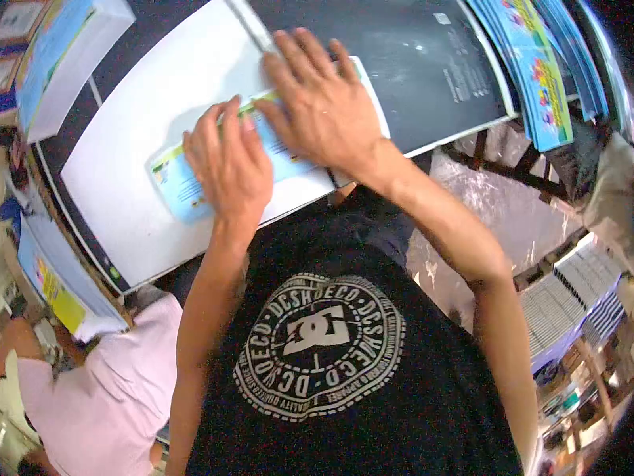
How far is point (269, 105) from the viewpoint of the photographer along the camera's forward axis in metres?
0.223

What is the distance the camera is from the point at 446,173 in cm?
105.1

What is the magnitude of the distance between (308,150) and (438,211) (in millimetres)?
149

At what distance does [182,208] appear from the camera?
306mm

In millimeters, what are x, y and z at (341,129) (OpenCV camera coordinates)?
(24, -100, 207)

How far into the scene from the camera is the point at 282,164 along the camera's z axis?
10.66 inches

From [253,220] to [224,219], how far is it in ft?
0.113

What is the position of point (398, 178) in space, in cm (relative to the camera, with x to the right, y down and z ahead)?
(8.0, -5.7, 22.2)

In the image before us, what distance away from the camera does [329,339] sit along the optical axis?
235 mm

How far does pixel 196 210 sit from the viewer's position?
1.010 ft

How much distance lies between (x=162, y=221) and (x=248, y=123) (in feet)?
0.742

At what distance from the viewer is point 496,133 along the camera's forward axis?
2.999 feet

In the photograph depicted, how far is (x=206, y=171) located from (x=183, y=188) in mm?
71

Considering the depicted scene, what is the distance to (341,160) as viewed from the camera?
221 mm

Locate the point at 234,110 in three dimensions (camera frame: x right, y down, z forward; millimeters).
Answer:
(-90, -144, 234)

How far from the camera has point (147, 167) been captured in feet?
0.959
